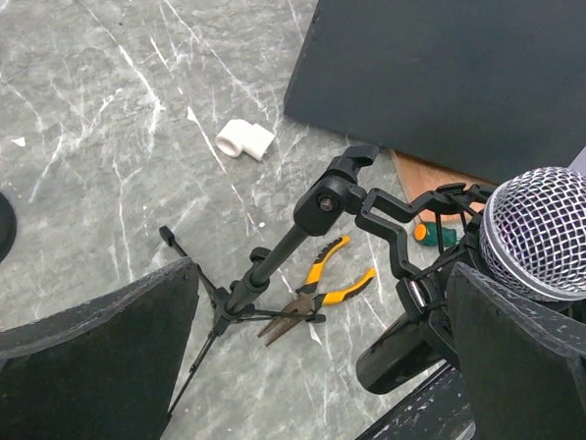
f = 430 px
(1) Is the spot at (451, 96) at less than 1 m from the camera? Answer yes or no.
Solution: Yes.
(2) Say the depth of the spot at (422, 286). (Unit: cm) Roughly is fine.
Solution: Estimated at 17 cm.
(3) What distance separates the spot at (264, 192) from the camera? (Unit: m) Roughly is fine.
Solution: 0.53 m.
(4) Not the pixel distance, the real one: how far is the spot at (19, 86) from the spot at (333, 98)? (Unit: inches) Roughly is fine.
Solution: It's about 14 in.
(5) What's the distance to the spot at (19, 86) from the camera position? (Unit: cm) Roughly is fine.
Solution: The depth is 48 cm.
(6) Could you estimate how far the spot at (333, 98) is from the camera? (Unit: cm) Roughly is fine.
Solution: The camera is 54 cm from the spot at (333, 98).
